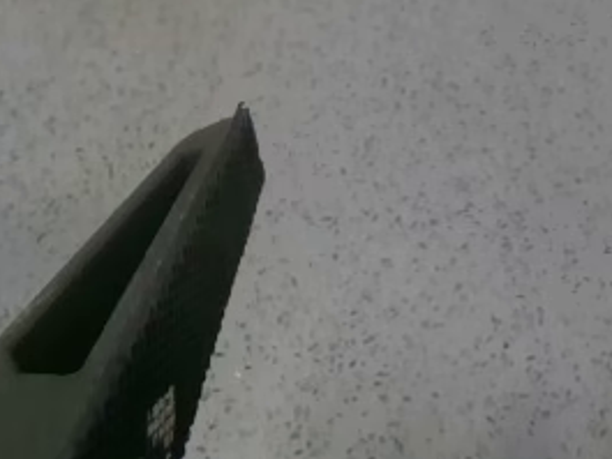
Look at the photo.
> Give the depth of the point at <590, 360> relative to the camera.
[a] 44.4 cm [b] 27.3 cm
[b]
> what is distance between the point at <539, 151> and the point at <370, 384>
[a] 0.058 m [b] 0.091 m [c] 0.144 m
[c]
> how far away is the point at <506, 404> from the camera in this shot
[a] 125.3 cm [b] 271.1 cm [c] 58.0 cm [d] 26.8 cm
[d]
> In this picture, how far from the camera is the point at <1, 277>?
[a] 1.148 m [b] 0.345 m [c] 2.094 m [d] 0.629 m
[b]
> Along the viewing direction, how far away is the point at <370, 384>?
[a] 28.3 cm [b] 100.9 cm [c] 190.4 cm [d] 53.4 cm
[a]
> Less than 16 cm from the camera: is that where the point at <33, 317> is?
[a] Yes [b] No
[a]
